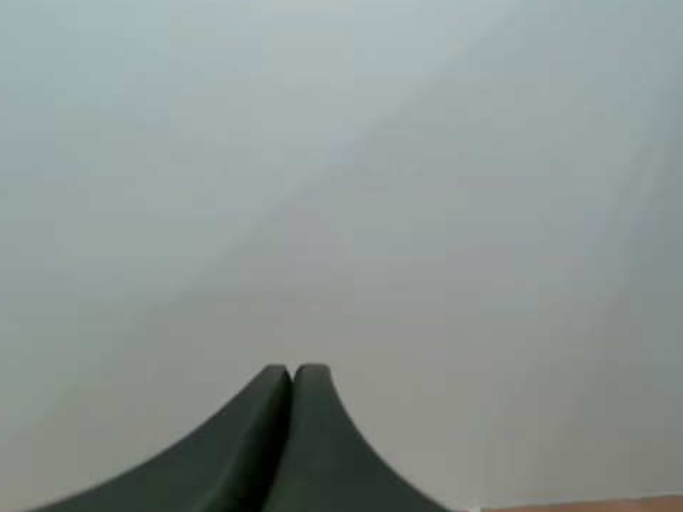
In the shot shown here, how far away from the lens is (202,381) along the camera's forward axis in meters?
0.527

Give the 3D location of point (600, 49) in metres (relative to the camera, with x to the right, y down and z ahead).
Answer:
(0.234, -0.187, 0.488)

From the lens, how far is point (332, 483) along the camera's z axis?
0.068 metres

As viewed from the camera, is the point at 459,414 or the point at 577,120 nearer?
the point at 577,120

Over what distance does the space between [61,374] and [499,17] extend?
503 mm

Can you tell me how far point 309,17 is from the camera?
1.502 ft

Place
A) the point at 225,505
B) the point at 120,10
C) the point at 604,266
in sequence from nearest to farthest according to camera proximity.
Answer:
1. the point at 225,505
2. the point at 120,10
3. the point at 604,266

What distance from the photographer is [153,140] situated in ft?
1.543

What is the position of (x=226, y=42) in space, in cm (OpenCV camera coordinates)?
(-9.5, -17.7, 45.7)

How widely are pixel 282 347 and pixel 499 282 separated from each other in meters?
0.215

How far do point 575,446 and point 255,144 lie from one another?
45.1 cm

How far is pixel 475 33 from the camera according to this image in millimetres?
473

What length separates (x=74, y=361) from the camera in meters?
0.510

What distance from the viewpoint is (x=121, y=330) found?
0.508 meters

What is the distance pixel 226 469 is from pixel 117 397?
0.504 m

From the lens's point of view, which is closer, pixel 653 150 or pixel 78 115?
pixel 78 115

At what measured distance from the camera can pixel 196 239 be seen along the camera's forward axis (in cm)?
49.4

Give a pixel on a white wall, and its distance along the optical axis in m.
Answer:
(325, 104), 0.477 m
